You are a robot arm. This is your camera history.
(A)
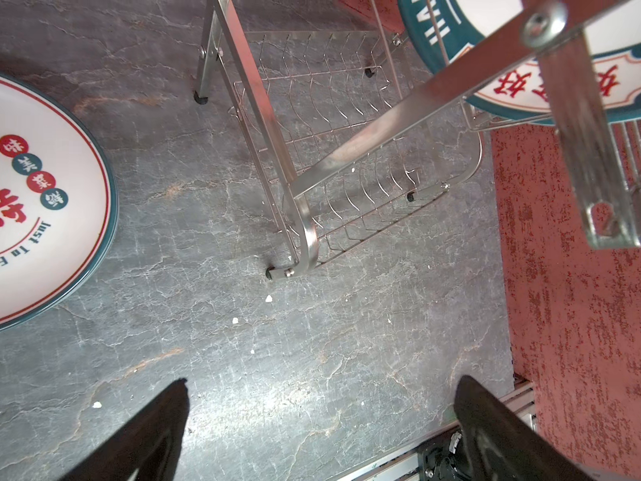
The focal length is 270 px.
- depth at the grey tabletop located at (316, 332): 0.39 meters
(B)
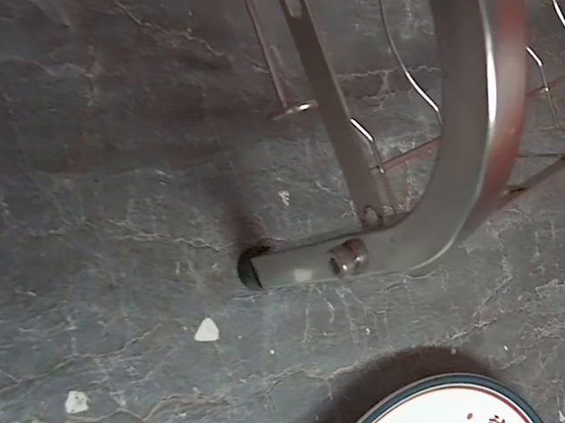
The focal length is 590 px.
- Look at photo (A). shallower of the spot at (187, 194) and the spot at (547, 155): the spot at (187, 194)
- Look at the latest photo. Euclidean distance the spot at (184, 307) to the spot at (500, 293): 0.17 meters
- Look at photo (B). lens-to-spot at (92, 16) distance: 0.23 meters
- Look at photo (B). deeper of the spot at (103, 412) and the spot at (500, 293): the spot at (500, 293)
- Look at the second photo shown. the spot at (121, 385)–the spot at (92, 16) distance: 0.12 meters
